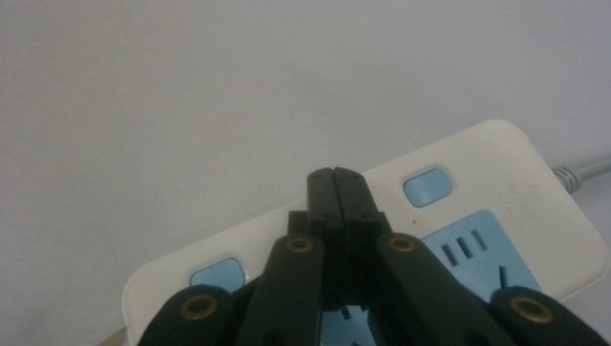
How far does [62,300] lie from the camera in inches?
5.09

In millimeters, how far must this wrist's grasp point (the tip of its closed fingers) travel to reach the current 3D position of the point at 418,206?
34

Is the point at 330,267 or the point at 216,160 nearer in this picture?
the point at 330,267

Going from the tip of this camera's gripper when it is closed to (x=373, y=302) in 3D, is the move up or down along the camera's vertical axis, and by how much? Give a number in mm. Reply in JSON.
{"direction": "down", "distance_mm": 24}

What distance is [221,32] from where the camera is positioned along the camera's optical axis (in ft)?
0.579

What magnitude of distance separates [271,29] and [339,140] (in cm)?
7.8

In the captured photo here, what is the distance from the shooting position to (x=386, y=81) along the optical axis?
17.0 cm

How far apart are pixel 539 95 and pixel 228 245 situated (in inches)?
7.10

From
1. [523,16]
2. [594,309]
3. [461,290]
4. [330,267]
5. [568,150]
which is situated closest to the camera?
[461,290]

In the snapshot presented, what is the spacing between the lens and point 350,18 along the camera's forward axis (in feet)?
0.601

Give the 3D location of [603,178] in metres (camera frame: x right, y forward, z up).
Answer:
(0.149, 0.155, -0.003)

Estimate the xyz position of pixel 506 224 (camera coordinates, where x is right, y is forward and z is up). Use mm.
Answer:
(74, 115, -19)

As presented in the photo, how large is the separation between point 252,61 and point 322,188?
109 mm

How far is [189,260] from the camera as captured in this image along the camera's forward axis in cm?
10.8

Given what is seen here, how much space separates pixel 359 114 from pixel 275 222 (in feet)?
0.260

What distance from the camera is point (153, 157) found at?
0.151 metres

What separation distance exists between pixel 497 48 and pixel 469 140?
0.091 metres

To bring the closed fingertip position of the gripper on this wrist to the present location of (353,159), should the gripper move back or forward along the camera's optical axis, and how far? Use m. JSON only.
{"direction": "forward", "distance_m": 0.043}

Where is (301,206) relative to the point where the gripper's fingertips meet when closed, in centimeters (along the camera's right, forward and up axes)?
(-1.0, -1.8, -0.4)

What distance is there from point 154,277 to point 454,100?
163 mm

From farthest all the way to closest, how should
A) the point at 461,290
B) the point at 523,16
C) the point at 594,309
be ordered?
the point at 523,16, the point at 594,309, the point at 461,290

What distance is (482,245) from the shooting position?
0.112 metres

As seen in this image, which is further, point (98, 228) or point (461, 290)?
point (98, 228)

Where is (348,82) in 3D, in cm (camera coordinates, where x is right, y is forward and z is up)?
(2.3, 16.9, 4.8)

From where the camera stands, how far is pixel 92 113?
157mm

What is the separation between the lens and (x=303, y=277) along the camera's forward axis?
6.1 centimetres
